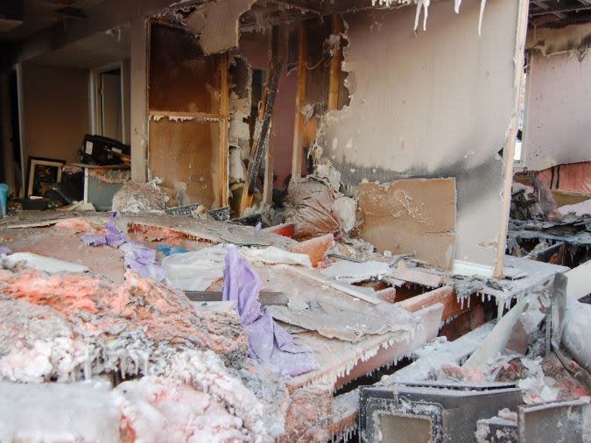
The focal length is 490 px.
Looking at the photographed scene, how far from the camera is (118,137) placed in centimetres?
905

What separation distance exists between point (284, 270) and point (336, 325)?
937mm

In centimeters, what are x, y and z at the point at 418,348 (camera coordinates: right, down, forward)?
(79, 81, 312)

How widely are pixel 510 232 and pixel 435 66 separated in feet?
9.25

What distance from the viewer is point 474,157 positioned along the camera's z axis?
4.27 metres

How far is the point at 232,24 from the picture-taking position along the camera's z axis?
4.75 m

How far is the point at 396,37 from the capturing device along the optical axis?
4861mm

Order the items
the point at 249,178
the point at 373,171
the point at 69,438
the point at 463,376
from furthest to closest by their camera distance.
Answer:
1. the point at 249,178
2. the point at 373,171
3. the point at 463,376
4. the point at 69,438

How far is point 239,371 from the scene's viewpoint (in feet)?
6.77

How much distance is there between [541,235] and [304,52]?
12.4ft

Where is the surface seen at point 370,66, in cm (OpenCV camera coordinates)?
(79, -163, 512)

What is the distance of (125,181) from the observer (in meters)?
6.58

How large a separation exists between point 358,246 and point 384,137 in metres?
1.16

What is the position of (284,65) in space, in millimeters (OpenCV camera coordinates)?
(-148, -2026, 6299)

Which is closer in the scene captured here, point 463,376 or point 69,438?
point 69,438

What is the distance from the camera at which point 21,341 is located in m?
1.68

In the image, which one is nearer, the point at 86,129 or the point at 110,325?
the point at 110,325

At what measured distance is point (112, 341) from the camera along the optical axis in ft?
6.00

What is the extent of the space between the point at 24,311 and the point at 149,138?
13.8 feet

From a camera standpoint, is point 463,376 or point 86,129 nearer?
point 463,376

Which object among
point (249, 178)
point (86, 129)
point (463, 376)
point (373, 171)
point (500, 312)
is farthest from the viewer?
point (86, 129)

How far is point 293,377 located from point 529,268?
303cm

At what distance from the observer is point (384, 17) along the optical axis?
4.95 m
